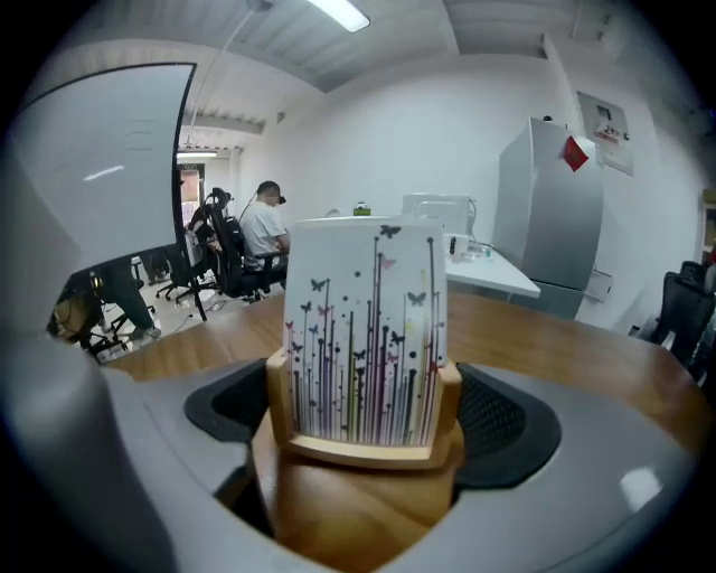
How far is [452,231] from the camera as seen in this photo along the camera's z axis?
67.4 centimetres

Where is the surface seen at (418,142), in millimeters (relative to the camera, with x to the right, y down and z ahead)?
(552, -1320, 1251)

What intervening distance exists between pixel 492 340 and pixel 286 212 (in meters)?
2.941

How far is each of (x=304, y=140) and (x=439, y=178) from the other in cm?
199.6

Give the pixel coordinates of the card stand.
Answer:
[365, 453]

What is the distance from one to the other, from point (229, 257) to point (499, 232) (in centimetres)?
194.7

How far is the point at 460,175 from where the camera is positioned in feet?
3.807

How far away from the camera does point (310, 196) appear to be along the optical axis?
2.142 metres

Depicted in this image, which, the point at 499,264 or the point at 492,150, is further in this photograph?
the point at 492,150

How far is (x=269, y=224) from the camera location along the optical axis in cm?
123.2

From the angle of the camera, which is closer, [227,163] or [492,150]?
[492,150]

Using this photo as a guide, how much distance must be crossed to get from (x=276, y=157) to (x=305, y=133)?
778mm

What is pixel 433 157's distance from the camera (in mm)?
1230

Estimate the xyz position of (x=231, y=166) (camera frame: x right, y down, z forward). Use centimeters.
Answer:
(-292.0, -269.4, 281.7)

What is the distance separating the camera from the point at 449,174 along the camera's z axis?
1.209m

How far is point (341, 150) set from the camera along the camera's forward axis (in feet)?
5.587

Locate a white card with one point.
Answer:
[367, 326]

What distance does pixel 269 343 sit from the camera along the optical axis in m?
0.213

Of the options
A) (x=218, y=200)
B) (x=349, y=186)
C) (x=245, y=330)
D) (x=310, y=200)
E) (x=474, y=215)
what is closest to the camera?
(x=245, y=330)
